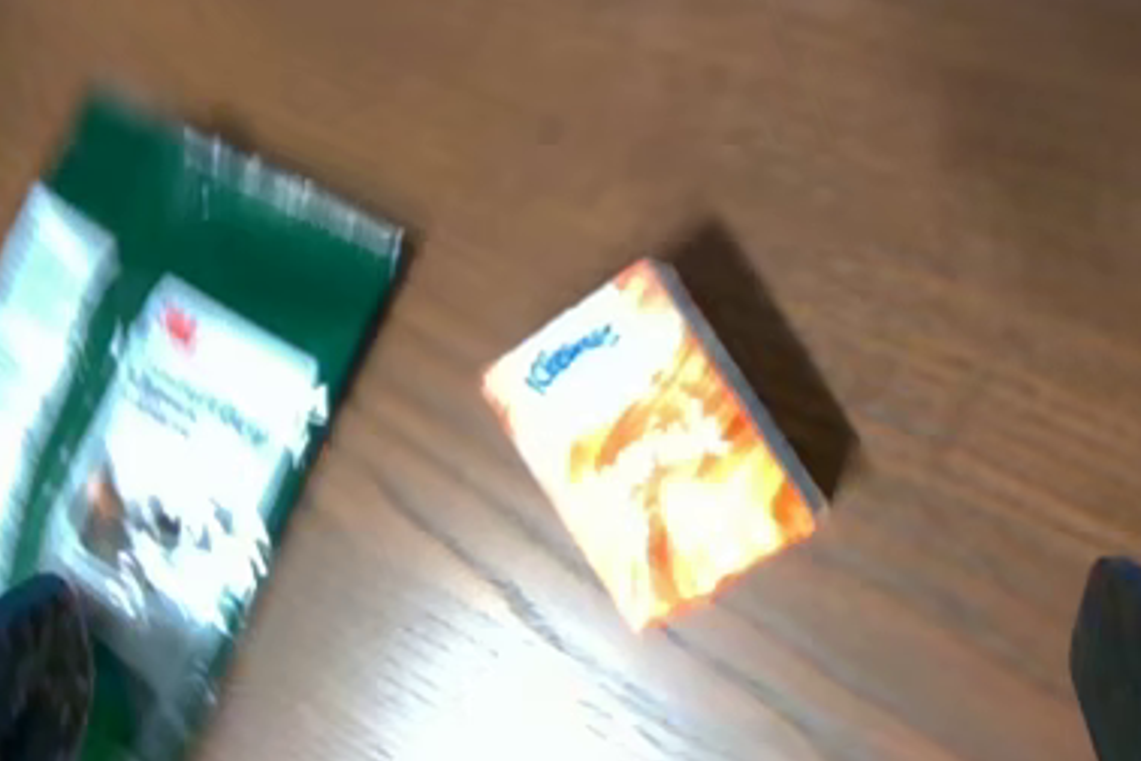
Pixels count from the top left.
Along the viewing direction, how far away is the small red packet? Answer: About 22.7 centimeters.
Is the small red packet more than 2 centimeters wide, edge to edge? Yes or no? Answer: yes
